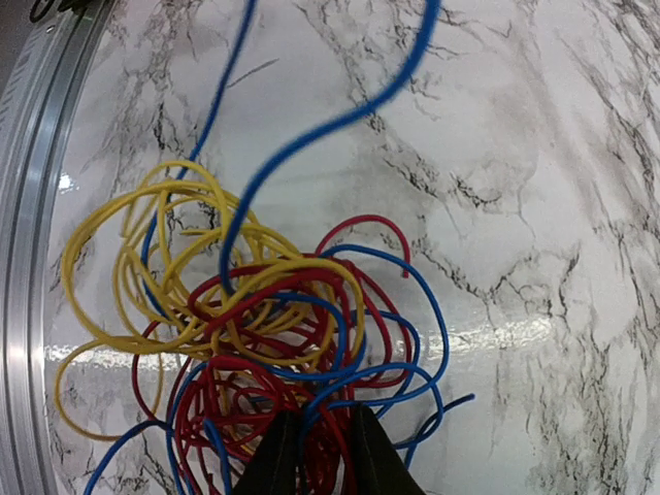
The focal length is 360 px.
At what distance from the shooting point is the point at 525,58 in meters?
0.14

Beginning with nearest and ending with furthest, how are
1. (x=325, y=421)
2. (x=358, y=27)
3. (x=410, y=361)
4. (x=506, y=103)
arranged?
(x=325, y=421) < (x=410, y=361) < (x=506, y=103) < (x=358, y=27)

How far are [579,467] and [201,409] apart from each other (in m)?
0.15

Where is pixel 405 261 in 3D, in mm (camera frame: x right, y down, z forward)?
(30, 6, 124)

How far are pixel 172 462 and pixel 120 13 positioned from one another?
0.955 ft

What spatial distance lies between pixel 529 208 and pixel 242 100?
0.441 ft

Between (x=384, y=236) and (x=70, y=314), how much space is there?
0.492 feet

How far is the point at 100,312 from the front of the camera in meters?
0.14

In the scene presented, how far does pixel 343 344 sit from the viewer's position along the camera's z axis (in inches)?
3.78

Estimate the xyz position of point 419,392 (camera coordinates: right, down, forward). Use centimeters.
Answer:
(3.2, 4.8, 10.7)

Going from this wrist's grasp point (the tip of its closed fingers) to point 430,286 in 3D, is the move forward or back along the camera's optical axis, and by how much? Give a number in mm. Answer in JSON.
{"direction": "forward", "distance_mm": 29}

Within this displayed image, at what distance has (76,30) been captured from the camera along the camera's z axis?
0.686 ft

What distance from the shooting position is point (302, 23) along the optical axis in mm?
165

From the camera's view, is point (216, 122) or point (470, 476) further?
point (216, 122)

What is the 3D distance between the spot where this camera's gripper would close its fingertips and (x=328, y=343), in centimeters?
2.4

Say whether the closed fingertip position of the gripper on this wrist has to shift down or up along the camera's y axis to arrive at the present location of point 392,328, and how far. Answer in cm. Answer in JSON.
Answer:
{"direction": "up", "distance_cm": 2.3}

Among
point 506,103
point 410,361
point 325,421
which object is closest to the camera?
point 325,421

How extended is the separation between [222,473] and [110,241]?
11.2 cm

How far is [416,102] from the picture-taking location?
0.14 metres

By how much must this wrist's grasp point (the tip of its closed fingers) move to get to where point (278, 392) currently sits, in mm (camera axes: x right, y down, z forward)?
(-13, -9, 2)

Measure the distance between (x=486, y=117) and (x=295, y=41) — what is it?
3.97 inches

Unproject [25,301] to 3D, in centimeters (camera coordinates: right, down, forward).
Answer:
(-16.7, 3.2, 15.0)

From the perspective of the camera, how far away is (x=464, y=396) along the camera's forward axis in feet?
0.36

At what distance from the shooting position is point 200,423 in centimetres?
10.6

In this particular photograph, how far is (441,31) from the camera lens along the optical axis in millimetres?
152

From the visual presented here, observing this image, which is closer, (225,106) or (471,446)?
(471,446)

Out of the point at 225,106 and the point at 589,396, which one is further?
the point at 225,106
